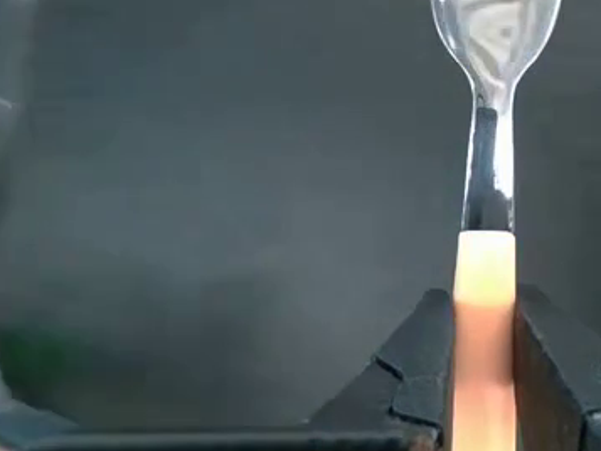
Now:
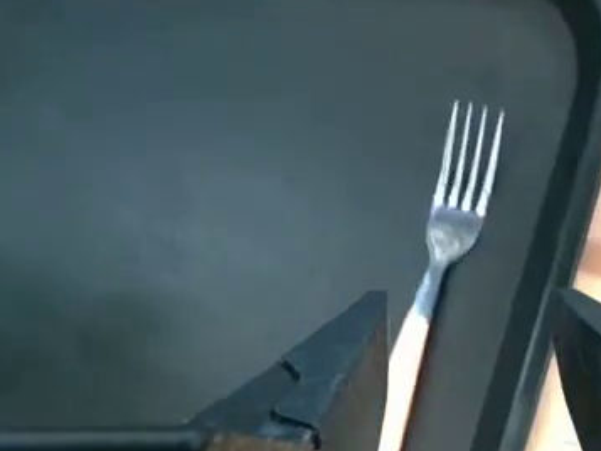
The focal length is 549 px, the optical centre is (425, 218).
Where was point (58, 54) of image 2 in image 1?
[122, 54]
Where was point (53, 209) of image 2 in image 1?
[147, 202]
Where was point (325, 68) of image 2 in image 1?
[400, 17]
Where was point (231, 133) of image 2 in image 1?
[315, 98]
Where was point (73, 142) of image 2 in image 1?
[155, 135]
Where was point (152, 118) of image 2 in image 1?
[231, 98]
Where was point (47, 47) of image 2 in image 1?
[111, 49]
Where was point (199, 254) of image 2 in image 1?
[303, 219]
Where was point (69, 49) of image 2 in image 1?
[134, 46]
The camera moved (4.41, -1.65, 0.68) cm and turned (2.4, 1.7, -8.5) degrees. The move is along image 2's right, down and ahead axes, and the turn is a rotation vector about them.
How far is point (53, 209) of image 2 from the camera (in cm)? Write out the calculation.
Same point in image 1: (147, 202)
Lens distortion: small
Corrected for the turn = (147, 202) rotated by (-2.4, -1.7, 8.5) degrees = (131, 182)
Parallax in x = 131 - 53 = 78 px
Pixels from centre = 131 - 425 = -294 px
Depth = (focal length × move right - pixels from centre × move ahead) / parallax = (549 × 4.41 - (-294) × 0.68) / 78 = (2421.09 - (-199.92)) / 78 = 2621.01 / 78 = 33.6 cm
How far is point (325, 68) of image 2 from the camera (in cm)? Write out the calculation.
Same point in image 1: (400, 17)
Lens distortion: small
Corrected for the turn = (400, 17) rotated by (-2.4, -1.7, 8.5) degrees = (412, 40)
Parallax in x = 412 - 325 = 87 px
Pixels from centre = 412 - 425 = -13 px
Depth = (focal length × move right - pixels from centre × move ahead) / parallax = (549 × 4.41 - (-13) × 0.68) / 87 = (2421.09 - (-8.84)) / 87 = 2429.93 / 87 = 27.9 cm
